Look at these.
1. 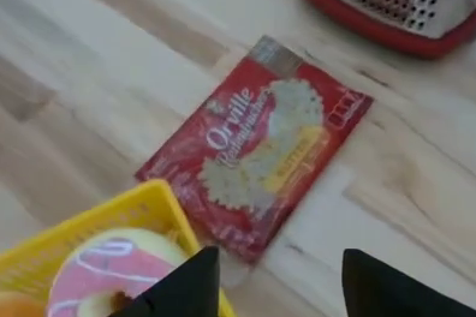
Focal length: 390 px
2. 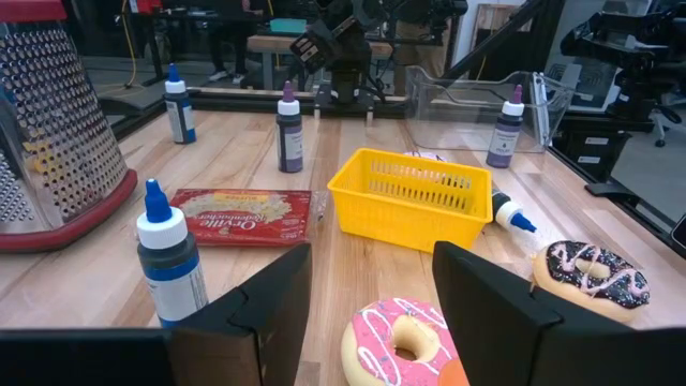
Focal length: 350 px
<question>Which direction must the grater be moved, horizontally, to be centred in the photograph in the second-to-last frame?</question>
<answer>left</answer>
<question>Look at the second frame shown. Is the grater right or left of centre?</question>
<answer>left</answer>
